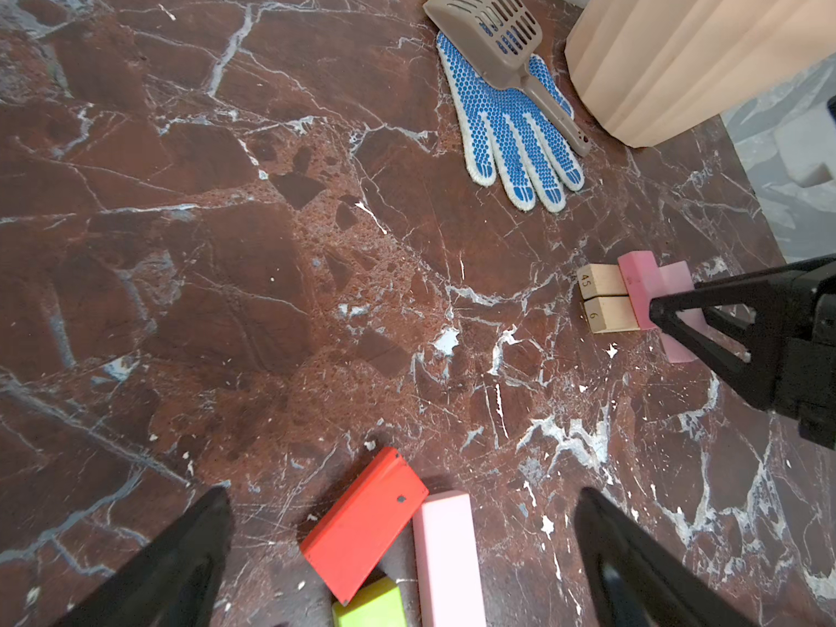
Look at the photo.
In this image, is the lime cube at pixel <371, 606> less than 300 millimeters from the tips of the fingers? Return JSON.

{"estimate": true}

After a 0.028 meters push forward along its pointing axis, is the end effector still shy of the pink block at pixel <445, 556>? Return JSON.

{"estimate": true}

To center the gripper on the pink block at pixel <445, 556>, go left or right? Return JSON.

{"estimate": "right"}

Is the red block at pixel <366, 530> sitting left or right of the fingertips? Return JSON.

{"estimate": "left"}

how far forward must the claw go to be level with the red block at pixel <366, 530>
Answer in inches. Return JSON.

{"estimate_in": 1.9}

